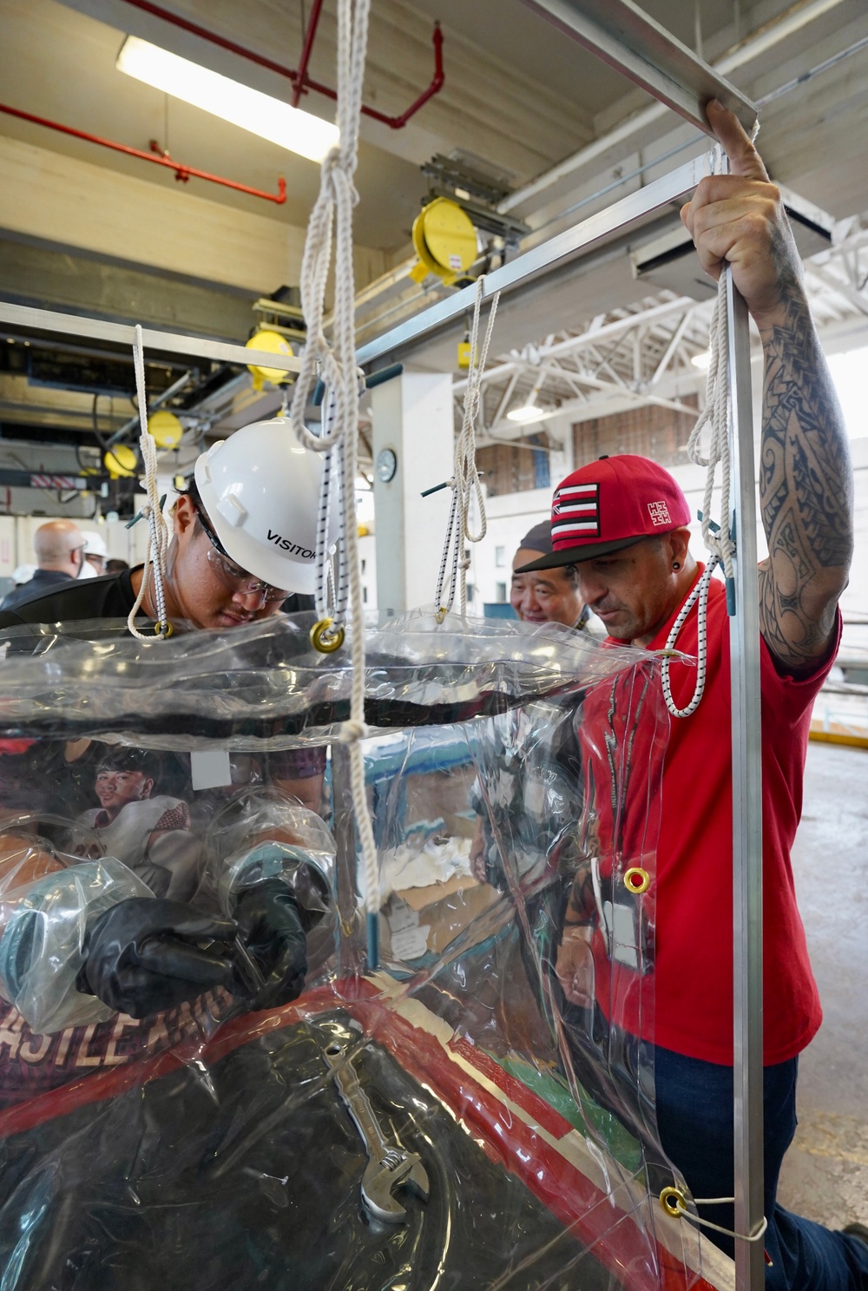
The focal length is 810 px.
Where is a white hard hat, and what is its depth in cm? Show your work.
Pixel: (266, 503)
Edges: (242, 429), (295, 590)
Size in pixels = √((295 − 242)² + (590 − 429)²) = 169 px
Actual size ≈ 23.1 cm
Depth = focal length × actual size / size in pixels = 810 × 23.1 / 169 = 110.7 cm
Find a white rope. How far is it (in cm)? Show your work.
Pixel: (719, 457)
Edges: (687, 715), (754, 132)
Size in pixels = √((754 − 687)² + (715 − 132)²) = 587 px
Actual size ≈ 52.9 cm
Depth = focal length × actual size / size in pixels = 810 × 52.9 / 587 = 73.0 cm
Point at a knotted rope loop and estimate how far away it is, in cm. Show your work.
Pixel: (465, 469)
Edges: (442, 621), (483, 275)
Size in pixels = √((483 − 442)² + (621 − 275)²) = 348 px
Actual size ≈ 46.4 cm
Depth = focal length × actual size / size in pixels = 810 × 46.4 / 348 = 108.0 cm
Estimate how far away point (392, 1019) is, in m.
0.800
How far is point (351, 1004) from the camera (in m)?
0.824
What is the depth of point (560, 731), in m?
0.779
